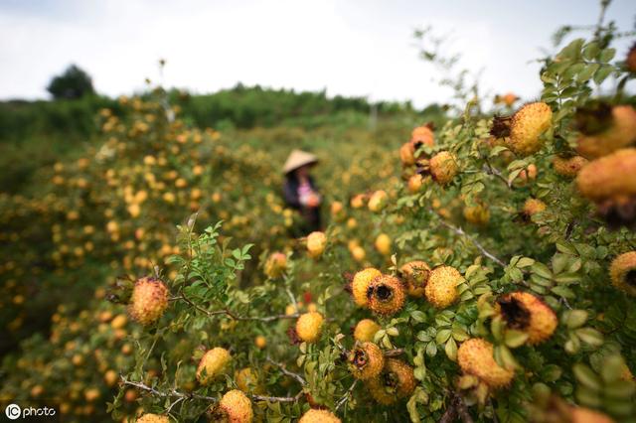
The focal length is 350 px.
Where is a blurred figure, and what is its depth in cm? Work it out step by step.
Location: (302, 190)
Endpoints: (295, 150), (310, 231)
Span in pixels = √((310 − 295)² + (231 − 150)²) = 82 px
Real span ≈ 111.2 cm
Distance from the camera = focal length × real span ÷ span in pixels = 350 × 111.2 ÷ 82 = 474.6 cm
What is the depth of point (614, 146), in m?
0.988
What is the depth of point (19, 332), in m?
3.855
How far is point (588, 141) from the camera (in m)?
1.013
